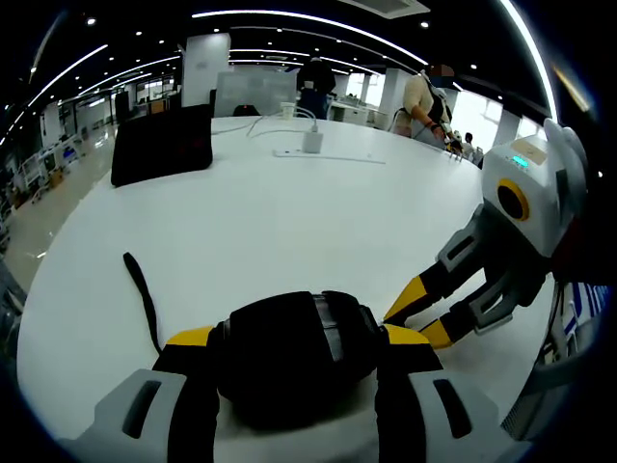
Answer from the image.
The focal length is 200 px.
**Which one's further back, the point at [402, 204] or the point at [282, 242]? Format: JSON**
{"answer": "point at [402, 204]"}

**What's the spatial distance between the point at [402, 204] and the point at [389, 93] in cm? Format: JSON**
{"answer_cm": 630.4}

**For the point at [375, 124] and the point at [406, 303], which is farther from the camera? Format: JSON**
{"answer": "point at [375, 124]"}

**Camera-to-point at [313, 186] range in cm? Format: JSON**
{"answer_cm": 34.5}

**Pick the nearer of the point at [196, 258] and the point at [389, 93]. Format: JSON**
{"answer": "point at [196, 258]"}

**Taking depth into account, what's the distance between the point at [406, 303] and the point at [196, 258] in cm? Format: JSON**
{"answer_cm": 20.6}

